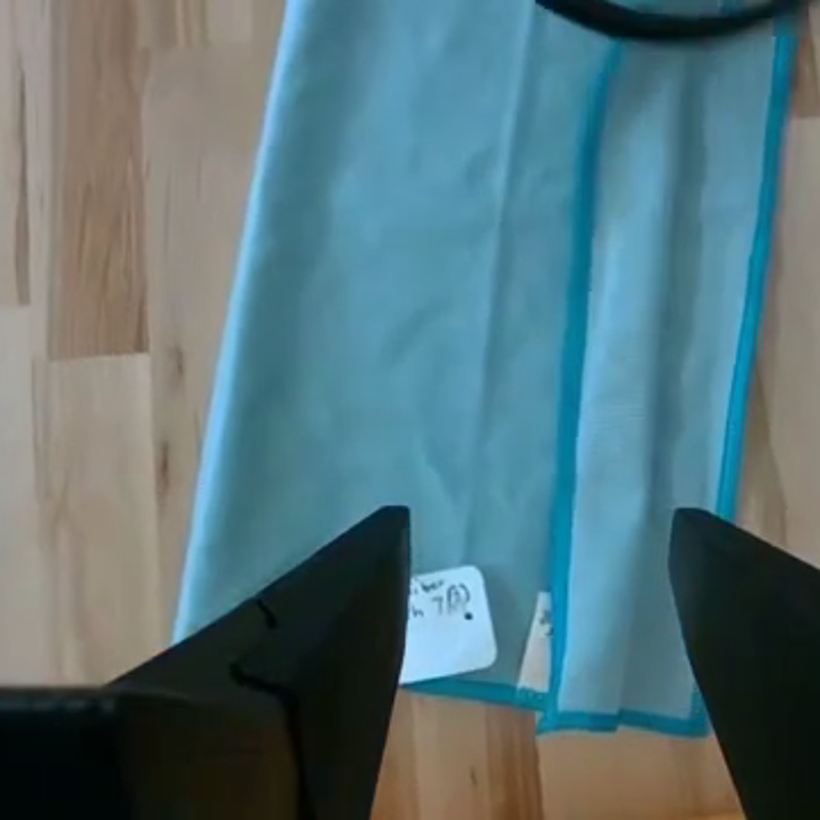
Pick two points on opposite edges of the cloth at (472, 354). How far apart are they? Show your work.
Actual size ≈ 19.2 cm
Endpoints: (227, 322), (742, 390)
Size in pixels = √((742 − 227)² + (390 − 322)²) = 519 px
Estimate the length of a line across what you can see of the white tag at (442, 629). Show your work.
Actual size ≈ 3.7 cm
Endpoints: (432, 572), (451, 675)
Size in pixels = √((451 − 432)² + (675 − 572)²) = 105 px
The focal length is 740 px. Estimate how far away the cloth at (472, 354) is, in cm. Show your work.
Distance from the camera = focal length × actual size ÷ size in pixels = 740 × 19.2 ÷ 519 = 27.4 cm
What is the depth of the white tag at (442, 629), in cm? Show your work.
Distance from the camera = focal length × actual size ÷ size in pixels = 740 × 3.7 ÷ 105 = 26.1 cm
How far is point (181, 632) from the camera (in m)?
0.260
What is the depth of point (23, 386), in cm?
27.0
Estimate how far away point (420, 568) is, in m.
0.267
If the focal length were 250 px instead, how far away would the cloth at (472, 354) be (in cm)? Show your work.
Distance from the camera = focal length × actual size ÷ size in pixels = 250 × 19.2 ÷ 519 = 9.2 cm
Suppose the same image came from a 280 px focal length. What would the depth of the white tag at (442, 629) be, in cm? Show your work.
Distance from the camera = focal length × actual size ÷ size in pixels = 280 × 3.7 ÷ 105 = 9.9 cm
